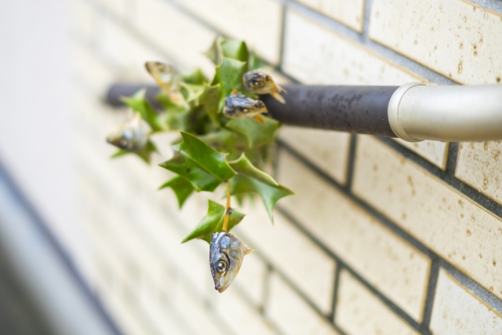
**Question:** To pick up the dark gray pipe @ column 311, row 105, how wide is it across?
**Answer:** approx. 0.029 meters

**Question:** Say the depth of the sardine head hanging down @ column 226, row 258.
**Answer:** approx. 0.528 meters

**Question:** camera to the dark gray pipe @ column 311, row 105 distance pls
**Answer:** approx. 0.597 meters

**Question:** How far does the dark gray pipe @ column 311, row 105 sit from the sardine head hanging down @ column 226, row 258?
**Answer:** approx. 0.143 meters

